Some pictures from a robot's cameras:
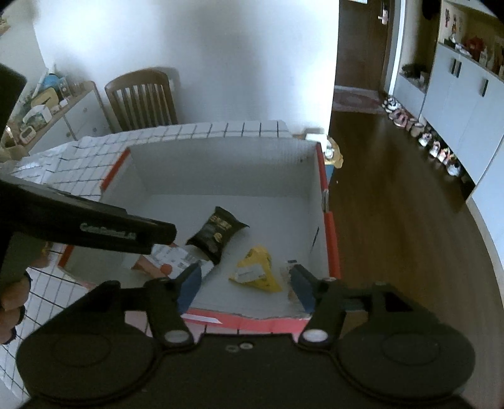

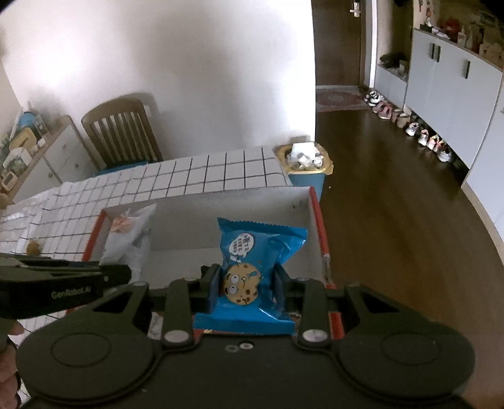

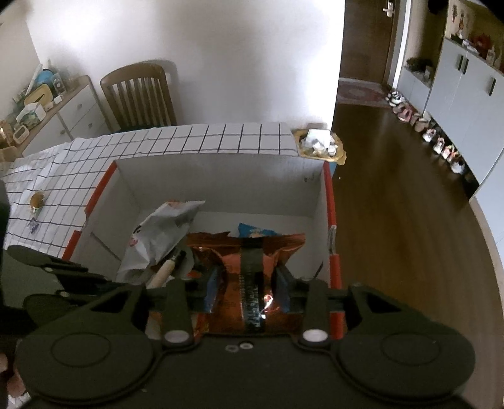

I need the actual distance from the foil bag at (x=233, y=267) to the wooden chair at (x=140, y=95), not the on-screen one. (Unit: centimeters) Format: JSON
{"estimate_cm": 122.0}

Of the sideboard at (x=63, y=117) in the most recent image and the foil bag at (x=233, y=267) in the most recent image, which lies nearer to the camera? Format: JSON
{"estimate": "foil bag"}

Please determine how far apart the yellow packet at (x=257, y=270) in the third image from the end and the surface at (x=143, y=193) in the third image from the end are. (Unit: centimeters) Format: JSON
{"estimate_cm": 24.0}

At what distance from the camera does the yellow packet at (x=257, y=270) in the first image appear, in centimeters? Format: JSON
{"estimate_cm": 25.8}

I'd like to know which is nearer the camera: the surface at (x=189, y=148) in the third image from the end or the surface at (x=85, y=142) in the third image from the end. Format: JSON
{"estimate": "surface at (x=189, y=148) in the third image from the end"}

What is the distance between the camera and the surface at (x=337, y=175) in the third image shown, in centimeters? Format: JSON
{"estimate_cm": 139.9}

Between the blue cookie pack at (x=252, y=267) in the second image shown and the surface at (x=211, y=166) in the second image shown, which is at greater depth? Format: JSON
{"estimate": "surface at (x=211, y=166) in the second image shown"}

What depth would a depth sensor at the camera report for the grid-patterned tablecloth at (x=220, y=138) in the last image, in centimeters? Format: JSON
{"estimate_cm": 45.6}

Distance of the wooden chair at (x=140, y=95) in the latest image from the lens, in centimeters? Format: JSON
{"estimate_cm": 100.5}

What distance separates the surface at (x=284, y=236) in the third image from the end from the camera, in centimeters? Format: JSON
{"estimate_cm": 31.9}

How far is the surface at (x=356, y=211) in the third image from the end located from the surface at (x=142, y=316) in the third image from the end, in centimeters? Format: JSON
{"estimate_cm": 128.3}

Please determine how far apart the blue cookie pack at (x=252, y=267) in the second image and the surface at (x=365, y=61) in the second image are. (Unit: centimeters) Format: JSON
{"estimate_cm": 297.4}

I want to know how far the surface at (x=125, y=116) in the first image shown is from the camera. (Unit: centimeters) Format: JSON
{"estimate_cm": 114.4}

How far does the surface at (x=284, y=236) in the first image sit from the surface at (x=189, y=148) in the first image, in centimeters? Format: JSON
{"estimate_cm": 18.2}

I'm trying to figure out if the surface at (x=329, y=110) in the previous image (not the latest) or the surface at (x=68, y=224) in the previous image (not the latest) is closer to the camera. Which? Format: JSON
{"estimate": "surface at (x=68, y=224) in the previous image (not the latest)"}

